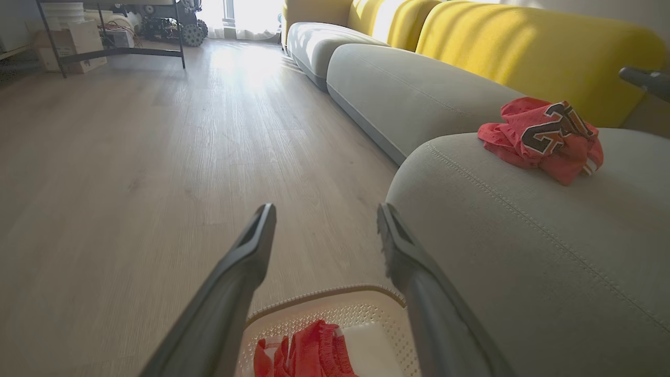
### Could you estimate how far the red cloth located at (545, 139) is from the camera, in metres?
Its depth is about 0.407 metres.

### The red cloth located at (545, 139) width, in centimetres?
roughly 10.9 centimetres

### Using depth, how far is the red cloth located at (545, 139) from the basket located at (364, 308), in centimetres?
About 42.5 centimetres, straight-line.

